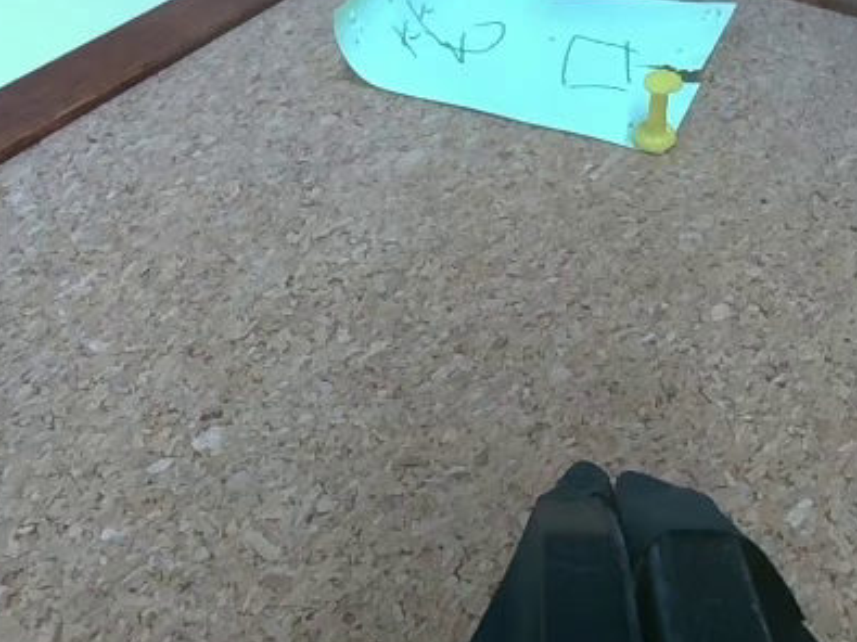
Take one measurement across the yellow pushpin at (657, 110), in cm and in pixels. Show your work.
Actual span: about 1.6 cm
Opposite edges: (652, 153), (663, 69)
Apparent span = sqrt((663 - 652)^2 + (153 - 69)^2) = 85 px
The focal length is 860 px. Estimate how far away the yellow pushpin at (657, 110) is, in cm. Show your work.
Distance from the camera = focal length * actual span / apparent span = 860 * 1.6 / 85 = 16.2 cm
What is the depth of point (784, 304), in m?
0.13
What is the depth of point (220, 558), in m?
0.10
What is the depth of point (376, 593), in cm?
10.2
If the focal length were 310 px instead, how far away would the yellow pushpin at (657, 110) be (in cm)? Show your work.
Distance from the camera = focal length * actual span / apparent span = 310 * 1.6 / 85 = 5.8 cm
